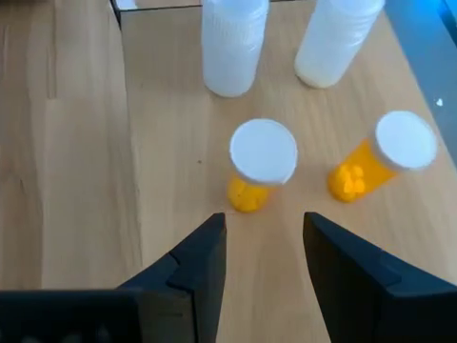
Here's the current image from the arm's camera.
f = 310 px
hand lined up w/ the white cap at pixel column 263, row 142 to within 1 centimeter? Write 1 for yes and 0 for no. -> 0
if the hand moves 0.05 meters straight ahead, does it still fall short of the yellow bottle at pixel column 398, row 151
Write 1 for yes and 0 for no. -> 0
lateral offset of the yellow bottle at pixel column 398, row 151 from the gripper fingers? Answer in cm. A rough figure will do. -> From here, 5 centimeters right.
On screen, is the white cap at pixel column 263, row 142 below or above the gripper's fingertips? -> In the image, the white cap at pixel column 263, row 142 is above the gripper's fingertips.
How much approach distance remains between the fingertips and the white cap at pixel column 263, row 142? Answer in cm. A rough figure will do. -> It's 2 centimeters.
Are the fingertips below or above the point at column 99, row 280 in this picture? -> In the picture, the fingertips are above the point at column 99, row 280.
